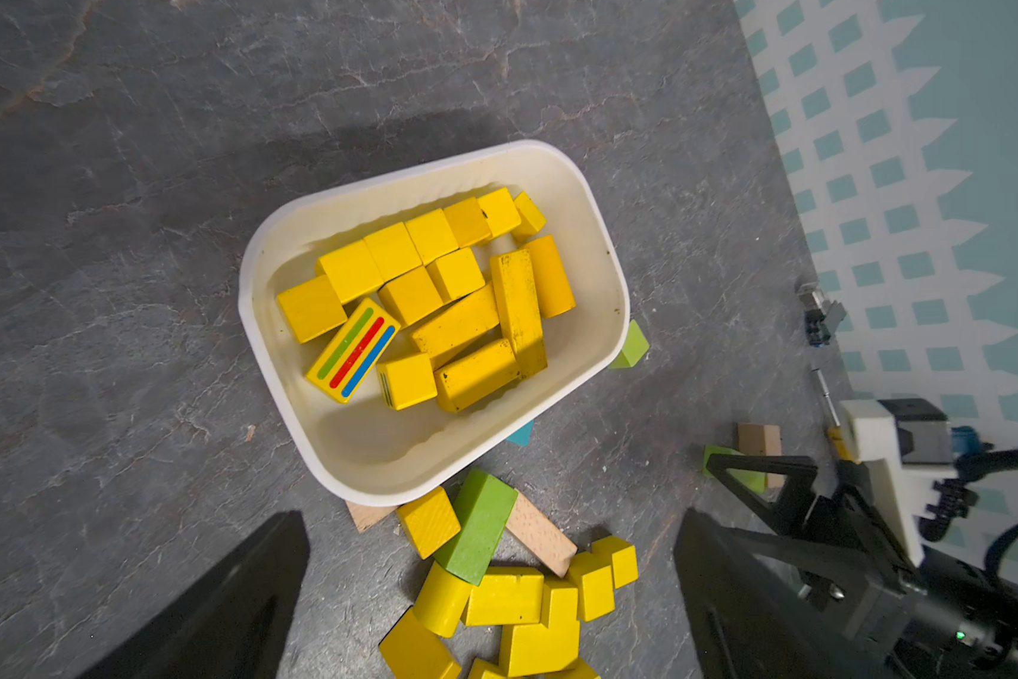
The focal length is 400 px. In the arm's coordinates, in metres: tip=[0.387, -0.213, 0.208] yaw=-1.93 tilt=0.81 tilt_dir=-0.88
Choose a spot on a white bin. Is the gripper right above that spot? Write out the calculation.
White bin: pixel (381, 454)
Where the gripper would land: (356, 452)
Offset right in the image ≈ 0.017 m
Offset up in the image ≈ -0.001 m
Image right, in the arm's axes = (cos(yaw), sin(yaw)) = (cos(-1.93), sin(-1.93)) = (-0.352, -0.936)
Image up, in the arm's axes = (-sin(yaw), cos(yaw)) = (0.936, -0.352)
Move = offset right × image right + offset up × image up = 0.017 × (-0.352, -0.936) + (-0.001) × (0.936, -0.352) = (-0.007, -0.016) m
New position = tip + move = (0.387, -0.213) + (-0.007, -0.016) = (0.380, -0.229) m
Distance to move = √((-0.007)² + (-0.016)²) = 0.017 m
Lined up (within 0.02 m)? 0.017 < 0.02, so yes
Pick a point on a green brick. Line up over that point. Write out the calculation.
Green brick: pixel (484, 501)
Where the gripper would land: (356, 452)
Offset right in the image ≈ 0.083 m
Offset up in the image ≈ -0.032 m
Image right, in the arm's axes = (cos(yaw), sin(yaw)) = (cos(-1.93), sin(-1.93)) = (-0.352, -0.936)
Image up, in the arm's axes = (-sin(yaw), cos(yaw)) = (0.936, -0.352)
Move = offset right × image right + offset up × image up = 0.083 × (-0.352, -0.936) + (-0.032) × (0.936, -0.352) = (-0.059, -0.066) m
New position = tip + move = (0.387, -0.213) + (-0.059, -0.066) = (0.328, -0.279) m
Distance to move = √((-0.059)² + (-0.066)²) = 0.089 m
Already lined up (within 0.02 m)? 0.089 ≥ 0.02, so no
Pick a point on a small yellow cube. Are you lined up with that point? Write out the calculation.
Small yellow cube: pixel (310, 302)
Where the gripper would land: (356, 452)
Offset right in the image ≈ -0.036 m
Offset up in the image ≈ 0.084 m
Image right, in the arm's axes = (cos(yaw), sin(yaw)) = (cos(-1.93), sin(-1.93)) = (-0.352, -0.936)
Image up, in the arm's axes = (-sin(yaw), cos(yaw)) = (0.936, -0.352)
Move = offset right × image right + offset up × image up = -0.036 × (-0.352, -0.936) + 0.084 × (0.936, -0.352) = (0.091, 0.004) m
New position = tip + move = (0.387, -0.213) + (0.091, 0.004) = (0.478, -0.209) m
Distance to move = √(0.091² + 0.004²) = 0.091 m
Lined up (within 0.02 m)? 0.091 ≥ 0.02, so no
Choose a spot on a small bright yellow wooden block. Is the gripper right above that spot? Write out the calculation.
Small bright yellow wooden block: pixel (349, 268)
Where the gripper would land: (356, 452)
Offset right in the image ≈ -0.015 m
Offset up in the image ≈ 0.106 m
Image right, in the arm's axes = (cos(yaw), sin(yaw)) = (cos(-1.93), sin(-1.93)) = (-0.352, -0.936)
Image up, in the arm's axes = (-sin(yaw), cos(yaw)) = (0.936, -0.352)
Move = offset right × image right + offset up × image up = -0.015 × (-0.352, -0.936) + 0.106 × (0.936, -0.352) = (0.104, -0.023) m
New position = tip + move = (0.387, -0.213) + (0.104, -0.023) = (0.491, -0.236) m
Distance to move = √(0.104² + (-0.023)²) = 0.107 m
Lined up (within 0.02 m)? 0.107 ≥ 0.02, so no
